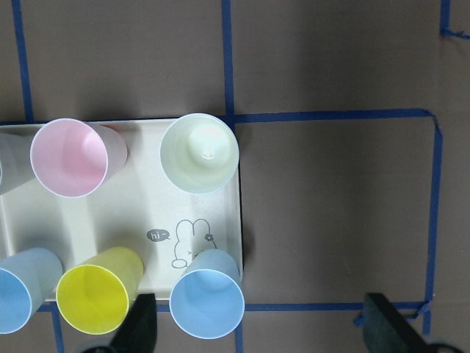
If this image were projected onto a thin screen and watched from in front of the screen, would the light blue IKEA cup located at (x=31, y=272) appear to the right or left of the white cup located at (x=200, y=154)?
[a] right
[b] left
Answer: b
To move the white cup located at (x=200, y=154) onto the spot of the light blue IKEA cup located at (x=31, y=272) by the shortest path, which way does it go in the image, right or left?
[a] right
[b] left
Answer: b
